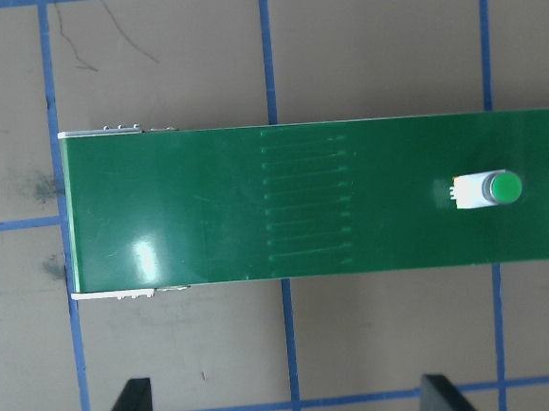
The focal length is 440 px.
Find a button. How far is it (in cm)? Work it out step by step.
Position in the image: (487, 188)
Opposite edges: (451, 194), (521, 184)
Size in pixels = sqrt((521 - 451)^2 + (194 - 184)^2) = 71 px
Physical size: about 6.3 cm
Distance from the camera = focal length * physical size / size in pixels = 440 * 6.3 / 71 = 39.0 cm
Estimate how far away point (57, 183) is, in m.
0.488
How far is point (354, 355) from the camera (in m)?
0.503
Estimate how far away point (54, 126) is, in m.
0.485
